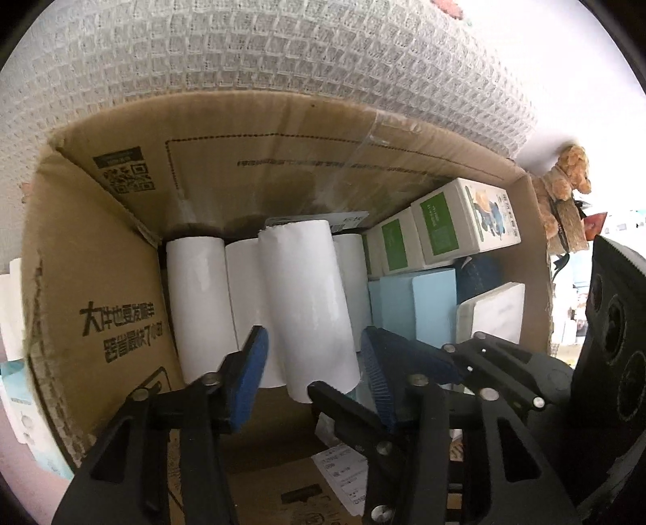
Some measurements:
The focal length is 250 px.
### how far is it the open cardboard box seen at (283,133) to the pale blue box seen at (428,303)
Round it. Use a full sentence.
Between the open cardboard box seen at (283,133) and the pale blue box seen at (428,303), the distance is 14 centimetres.

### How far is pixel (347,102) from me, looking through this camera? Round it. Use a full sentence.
Relative to the camera, pixel (347,102) sits at a depth of 7 centimetres.

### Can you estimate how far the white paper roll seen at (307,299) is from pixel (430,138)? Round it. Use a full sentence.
In the real scene, pixel (430,138) and the white paper roll seen at (307,299) are separated by 11 centimetres, point to point.

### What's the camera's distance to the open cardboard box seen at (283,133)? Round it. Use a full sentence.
From the viewpoint of this photo, the open cardboard box seen at (283,133) is 8 centimetres away.

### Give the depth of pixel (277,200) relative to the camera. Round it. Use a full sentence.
Pixel (277,200) sits 13 centimetres from the camera.

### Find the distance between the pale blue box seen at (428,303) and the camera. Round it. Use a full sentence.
In camera coordinates, the pale blue box seen at (428,303) has a depth of 16 centimetres.

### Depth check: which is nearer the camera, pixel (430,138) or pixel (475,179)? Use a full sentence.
When pixel (430,138) and pixel (475,179) are compared by distance to the camera, the closer is pixel (430,138).

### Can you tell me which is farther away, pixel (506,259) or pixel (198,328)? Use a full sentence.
When pixel (506,259) and pixel (198,328) are compared by camera distance, the farther is pixel (506,259).

